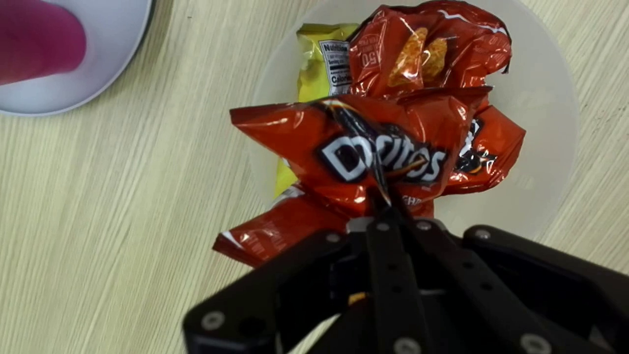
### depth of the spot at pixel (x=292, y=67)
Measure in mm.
302

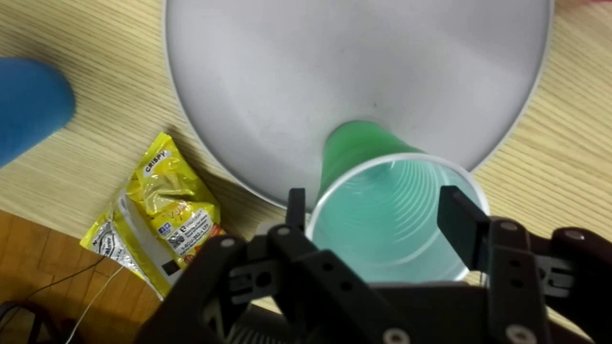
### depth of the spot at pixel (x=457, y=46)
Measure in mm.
247

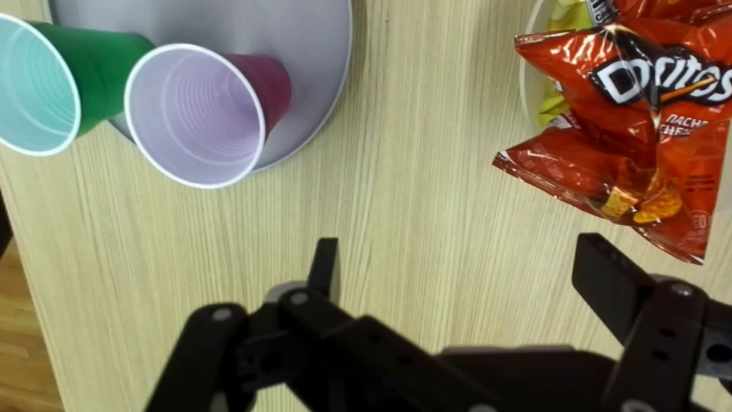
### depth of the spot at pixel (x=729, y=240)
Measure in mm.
368

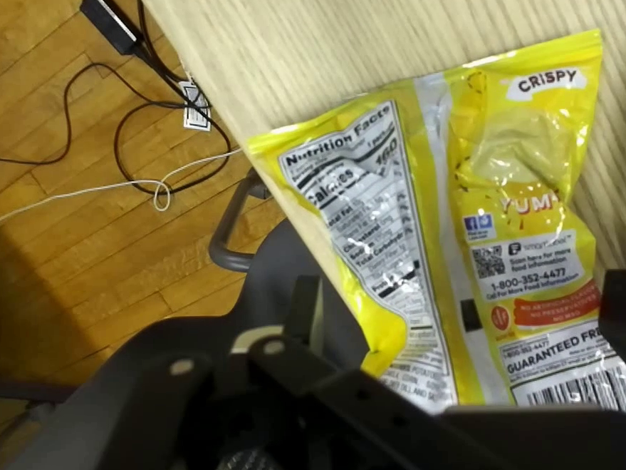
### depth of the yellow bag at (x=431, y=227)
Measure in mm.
163

